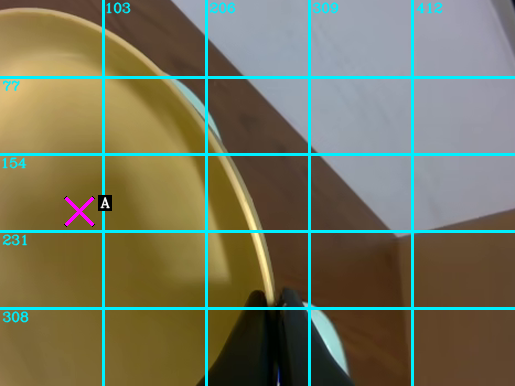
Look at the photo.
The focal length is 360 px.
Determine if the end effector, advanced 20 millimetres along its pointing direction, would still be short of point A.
Yes
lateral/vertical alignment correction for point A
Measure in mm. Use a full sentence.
To center point A on the tool axis, the gripper moves 65 millimetres left and 11 millimetres up.
